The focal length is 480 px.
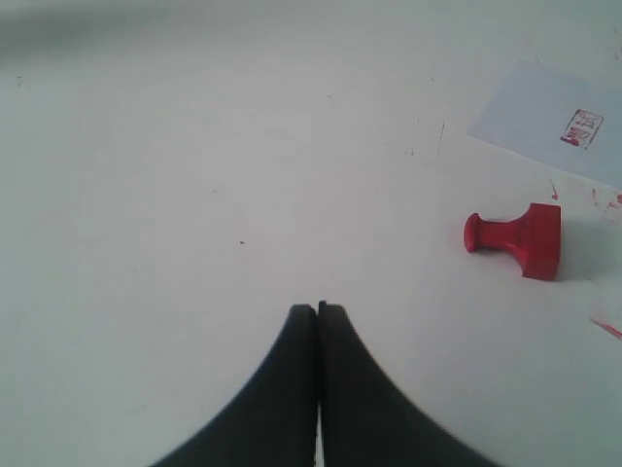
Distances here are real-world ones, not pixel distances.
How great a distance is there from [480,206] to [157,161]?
23.4 cm

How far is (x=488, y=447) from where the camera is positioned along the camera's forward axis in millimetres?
230

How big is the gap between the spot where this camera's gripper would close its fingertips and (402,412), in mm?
49

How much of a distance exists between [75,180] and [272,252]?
162mm

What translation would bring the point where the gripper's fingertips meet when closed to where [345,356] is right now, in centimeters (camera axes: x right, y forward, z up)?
(0.5, -3.0, 0.5)

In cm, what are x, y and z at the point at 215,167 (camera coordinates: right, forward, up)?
(-7.0, 35.4, 3.3)

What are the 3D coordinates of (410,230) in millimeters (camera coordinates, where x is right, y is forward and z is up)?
(66, 311, -12)

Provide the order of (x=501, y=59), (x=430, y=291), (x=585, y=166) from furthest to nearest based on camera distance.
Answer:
1. (x=501, y=59)
2. (x=585, y=166)
3. (x=430, y=291)

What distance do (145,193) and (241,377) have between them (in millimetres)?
155

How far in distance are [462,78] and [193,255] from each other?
26.5 centimetres

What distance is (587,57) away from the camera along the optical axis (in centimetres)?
41.1

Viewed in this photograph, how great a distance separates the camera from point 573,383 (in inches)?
9.74

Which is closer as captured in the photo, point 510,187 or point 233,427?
point 233,427

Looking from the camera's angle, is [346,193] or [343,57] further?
[343,57]

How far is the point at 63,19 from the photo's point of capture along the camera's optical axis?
19.54 inches

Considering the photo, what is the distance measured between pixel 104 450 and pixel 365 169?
0.232m

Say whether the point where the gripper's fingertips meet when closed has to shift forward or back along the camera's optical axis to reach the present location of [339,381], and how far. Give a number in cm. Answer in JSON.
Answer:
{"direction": "back", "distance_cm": 3.8}

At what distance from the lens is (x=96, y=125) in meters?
0.390

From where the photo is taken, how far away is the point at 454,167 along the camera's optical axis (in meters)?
0.343

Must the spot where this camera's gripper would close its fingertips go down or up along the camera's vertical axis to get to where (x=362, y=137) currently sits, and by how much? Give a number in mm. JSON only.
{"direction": "up", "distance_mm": 89}

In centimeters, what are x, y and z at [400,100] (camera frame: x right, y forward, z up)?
(7.5, 39.2, 9.1)

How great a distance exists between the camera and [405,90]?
0.399 m

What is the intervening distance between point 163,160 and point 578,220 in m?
0.290

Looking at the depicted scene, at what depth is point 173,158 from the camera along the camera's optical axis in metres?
0.362

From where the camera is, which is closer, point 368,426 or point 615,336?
point 368,426

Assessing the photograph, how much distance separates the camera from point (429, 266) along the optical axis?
0.965 feet

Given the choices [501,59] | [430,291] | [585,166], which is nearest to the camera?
[430,291]
